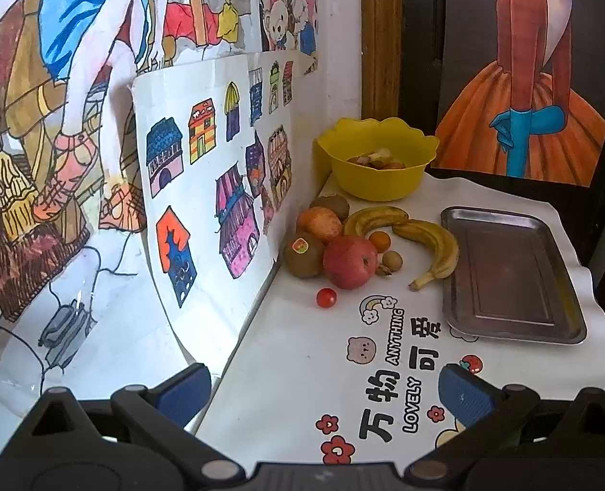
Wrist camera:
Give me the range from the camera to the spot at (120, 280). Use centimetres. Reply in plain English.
From where the picture was taken, the spot at (120, 280) is about 21.0 centimetres away.

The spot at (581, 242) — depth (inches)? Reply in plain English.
The spot at (581, 242) sits 40.7 inches from the camera.

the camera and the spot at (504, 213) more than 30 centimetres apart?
Yes.

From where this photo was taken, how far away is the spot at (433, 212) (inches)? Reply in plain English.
Measured from the camera, the spot at (433, 212) is 24.3 inches away.

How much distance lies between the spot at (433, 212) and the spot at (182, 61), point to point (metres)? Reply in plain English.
The distance from the spot at (433, 212) to the spot at (182, 61) is 0.509 metres.

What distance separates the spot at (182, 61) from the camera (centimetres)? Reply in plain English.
The z-distance from the camera to the spot at (182, 61) is 23.8 centimetres.

